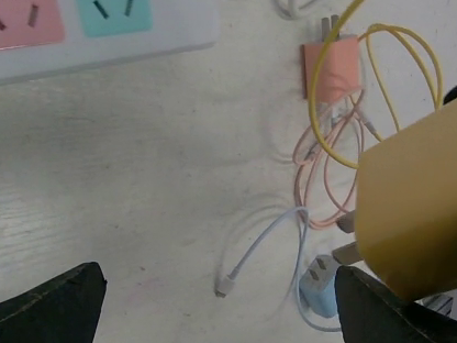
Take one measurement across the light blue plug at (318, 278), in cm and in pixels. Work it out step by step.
Physical span ≈ 5.4 cm
Edge pixels: (317, 313), (320, 255)
Apparent span = √((320 − 317)² + (313 − 255)²) = 58 px
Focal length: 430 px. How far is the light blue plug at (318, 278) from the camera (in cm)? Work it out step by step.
Depth = focal length × physical span / apparent span = 430 × 5.4 / 58 = 40.0 cm
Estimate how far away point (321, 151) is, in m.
0.370
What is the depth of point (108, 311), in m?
0.253
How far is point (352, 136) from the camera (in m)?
0.400
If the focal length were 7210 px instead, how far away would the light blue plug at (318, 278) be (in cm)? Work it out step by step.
Depth = focal length × physical span / apparent span = 7210 × 5.4 / 58 = 671.3 cm
